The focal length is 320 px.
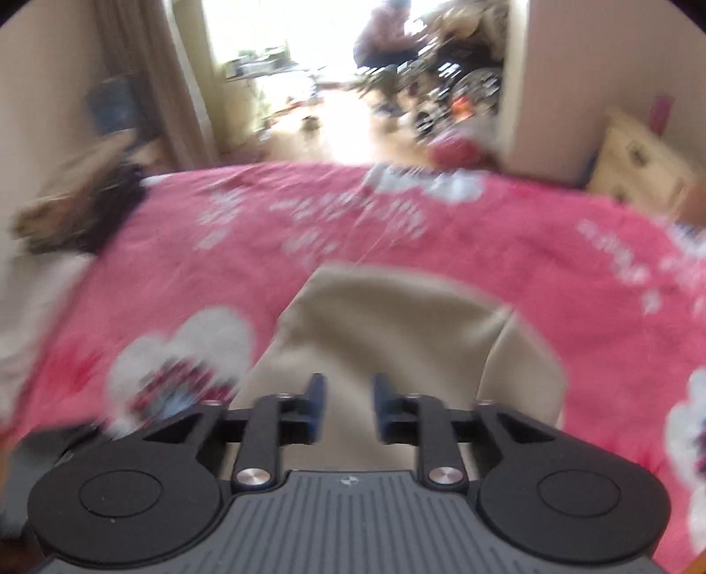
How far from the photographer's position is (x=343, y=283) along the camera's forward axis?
284 mm

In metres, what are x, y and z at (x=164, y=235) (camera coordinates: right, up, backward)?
(-0.285, 0.106, -0.444)

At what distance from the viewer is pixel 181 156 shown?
55.39 inches

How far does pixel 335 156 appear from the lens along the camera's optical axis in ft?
5.429

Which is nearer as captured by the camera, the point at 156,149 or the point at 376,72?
the point at 156,149

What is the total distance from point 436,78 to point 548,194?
1.529 metres

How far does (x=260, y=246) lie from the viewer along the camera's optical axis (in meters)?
0.403

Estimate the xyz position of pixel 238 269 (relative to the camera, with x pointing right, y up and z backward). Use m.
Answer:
(-0.134, 0.042, -0.382)

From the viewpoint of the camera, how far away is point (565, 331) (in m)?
0.302

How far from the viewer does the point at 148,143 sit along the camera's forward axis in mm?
1246

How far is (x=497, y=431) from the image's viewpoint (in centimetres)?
7.2

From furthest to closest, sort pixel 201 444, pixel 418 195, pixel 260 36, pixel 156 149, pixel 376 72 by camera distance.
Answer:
1. pixel 376 72
2. pixel 260 36
3. pixel 156 149
4. pixel 418 195
5. pixel 201 444

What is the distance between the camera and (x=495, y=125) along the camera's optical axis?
1.381 meters

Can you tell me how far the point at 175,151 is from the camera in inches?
54.00

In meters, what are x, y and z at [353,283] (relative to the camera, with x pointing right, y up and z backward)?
(0.003, 0.018, -0.282)

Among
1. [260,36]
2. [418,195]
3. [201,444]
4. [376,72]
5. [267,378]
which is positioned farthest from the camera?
[376,72]

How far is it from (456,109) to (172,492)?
6.741 feet

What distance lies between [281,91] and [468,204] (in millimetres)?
2445

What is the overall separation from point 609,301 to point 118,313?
62.9 centimetres

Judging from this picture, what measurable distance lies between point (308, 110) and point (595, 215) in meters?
2.322

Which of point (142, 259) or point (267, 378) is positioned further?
point (142, 259)

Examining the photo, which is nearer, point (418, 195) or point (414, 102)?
point (418, 195)

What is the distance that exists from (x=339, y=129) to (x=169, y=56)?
46.56 inches
